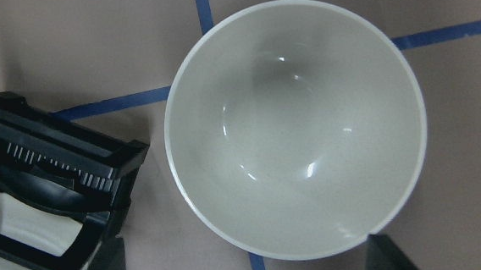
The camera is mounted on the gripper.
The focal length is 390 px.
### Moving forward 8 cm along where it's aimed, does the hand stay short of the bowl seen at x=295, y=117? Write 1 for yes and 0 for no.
1

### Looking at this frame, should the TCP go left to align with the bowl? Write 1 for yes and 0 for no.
0

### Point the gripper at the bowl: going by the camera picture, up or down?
Nudge it up.

